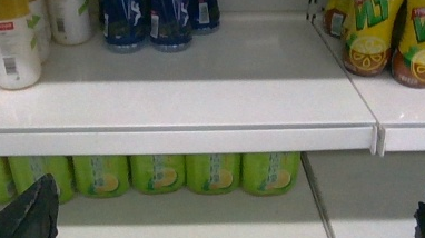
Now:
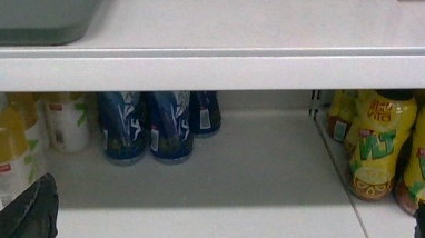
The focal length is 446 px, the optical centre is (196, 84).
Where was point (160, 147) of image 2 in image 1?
[160, 33]
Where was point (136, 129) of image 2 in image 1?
[136, 14]
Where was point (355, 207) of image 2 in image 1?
[352, 80]
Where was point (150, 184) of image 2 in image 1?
[150, 65]
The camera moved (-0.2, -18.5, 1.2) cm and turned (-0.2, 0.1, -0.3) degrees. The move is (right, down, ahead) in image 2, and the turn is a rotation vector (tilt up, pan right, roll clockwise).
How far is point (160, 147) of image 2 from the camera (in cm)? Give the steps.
Same point in image 1: (160, 33)
Lens distortion: small
Without the rotation = (160, 33) rotated by (0.2, -0.1, 0.3) degrees = (159, 31)
Shift in y = 31 − 147 = -116 px
Pixels from centre = 31 − 84 = -53 px
Depth = (focal length × move down − pixels from centre × move ahead) / shift = (446 × (-18.5) − (-53) × 1.2) / (-116) = (-8251 − (-63.6)) / (-116) = -8187.4 / (-116) = 70.6 cm
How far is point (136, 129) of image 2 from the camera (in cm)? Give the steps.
Same point in image 1: (136, 14)
Lens distortion: small
Without the rotation = (136, 14) rotated by (0.2, -0.1, 0.3) degrees = (136, 12)
Shift in y = 12 − 129 = -117 px
Pixels from centre = 12 − 84 = -72 px
Depth = (focal length × move down − pixels from centre × move ahead) / shift = (446 × (-18.5) − (-72) × 1.2) / (-117) = (-8251 − (-86.4)) / (-117) = -8164.6 / (-117) = 69.8 cm
